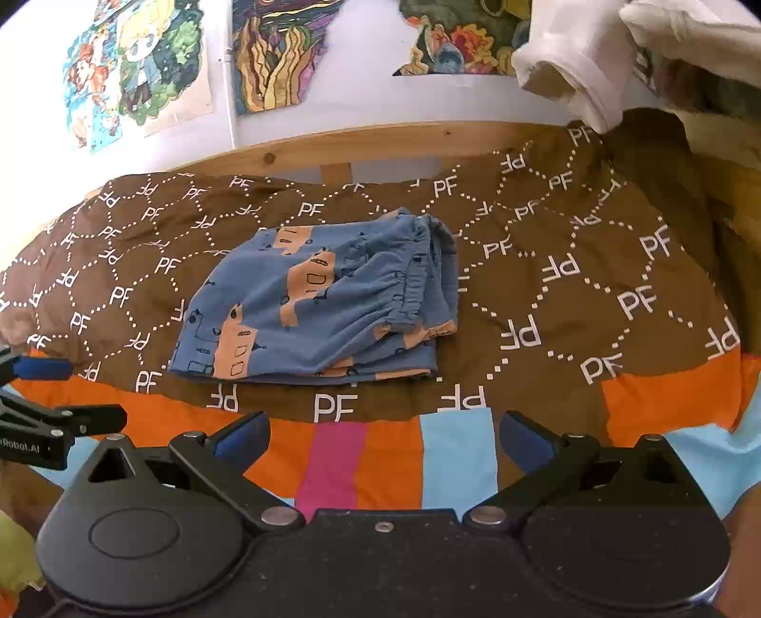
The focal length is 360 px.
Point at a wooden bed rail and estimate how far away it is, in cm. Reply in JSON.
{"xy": [381, 143], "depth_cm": 48.4}
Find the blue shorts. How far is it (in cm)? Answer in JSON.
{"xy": [319, 300], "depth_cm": 27.6}
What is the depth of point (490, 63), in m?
0.45
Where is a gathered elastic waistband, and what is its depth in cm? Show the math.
Location: (409, 290)
Edges: (397, 280), (425, 286)
Apparent size = √((425 - 397)² + (286 - 280)²) = 29 px
True size ≈ 2.2 cm
Depth = focal length × true size / apparent size = 360 × 2.2 / 29 = 27.3 cm
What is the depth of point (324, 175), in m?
0.52
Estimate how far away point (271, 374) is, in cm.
26.2
